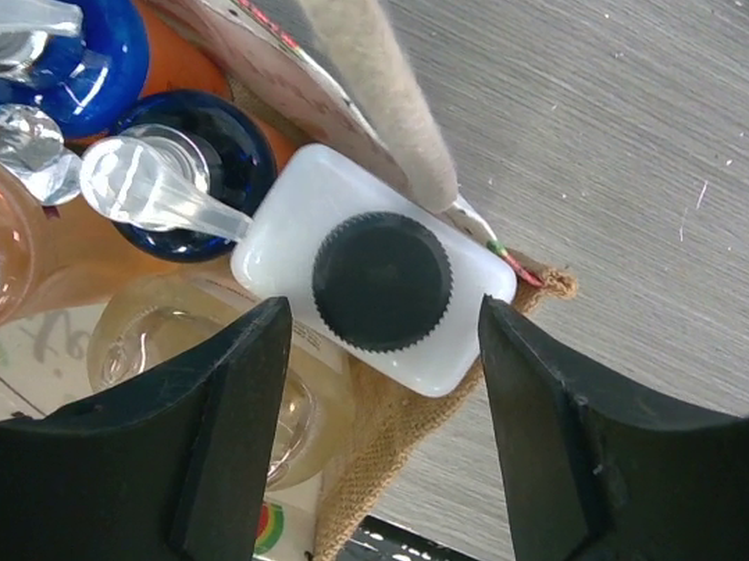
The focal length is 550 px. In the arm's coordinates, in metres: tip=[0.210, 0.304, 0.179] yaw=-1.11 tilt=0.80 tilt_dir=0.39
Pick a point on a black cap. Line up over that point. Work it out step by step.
Black cap: pixel (381, 281)
Spot straight below the gripper: (383, 310)
Error right in the image ≈ -0.001 m
Error up in the image ≈ 0.009 m
Image right, in the arm's axes = (cos(yaw), sin(yaw)) = (cos(-1.11), sin(-1.11)) = (0.445, -0.896)
Image up, in the arm's axes = (-sin(yaw), cos(yaw)) = (0.896, 0.445)
Move = error right × image right + error up × image up = -0.001 × (0.445, -0.896) + 0.009 × (0.896, 0.445) = (0.008, 0.005) m
Goal = tip + move = (0.210, 0.304) + (0.008, 0.005) = (0.218, 0.309) m
Length of the move = √(0.008² + 0.005²) = 0.009 m
Already lined up (within 0.02 m)? 0.009 < 0.02, so yes
